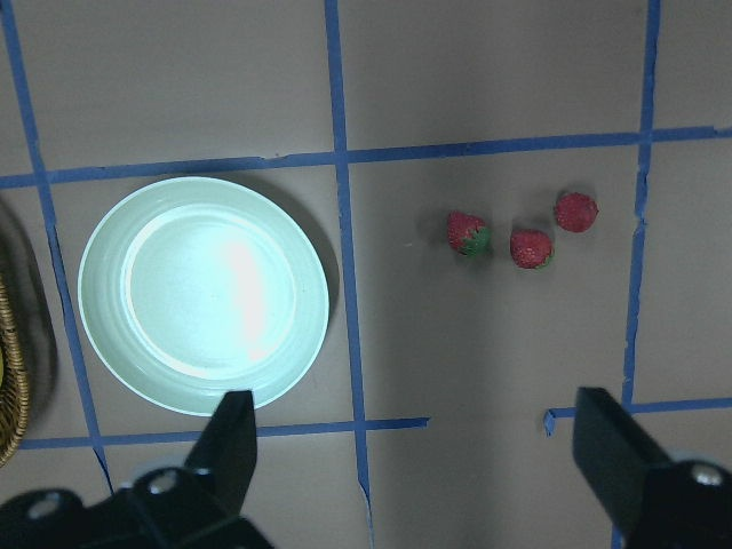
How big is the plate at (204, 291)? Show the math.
Real span ≈ 19.8 cm
Edge pixels: (78, 296), (327, 296)
Apparent span = 327 - 78 = 249 px
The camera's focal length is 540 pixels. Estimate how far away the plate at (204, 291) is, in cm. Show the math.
Depth = focal length * real span / apparent span = 540 * 19.8 / 249 = 42.9 cm
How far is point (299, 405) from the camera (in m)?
0.478
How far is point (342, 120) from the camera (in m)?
0.414
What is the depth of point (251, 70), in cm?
40.3
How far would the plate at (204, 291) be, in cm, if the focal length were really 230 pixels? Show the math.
Depth = focal length * real span / apparent span = 230 * 19.8 / 249 = 18.3 cm
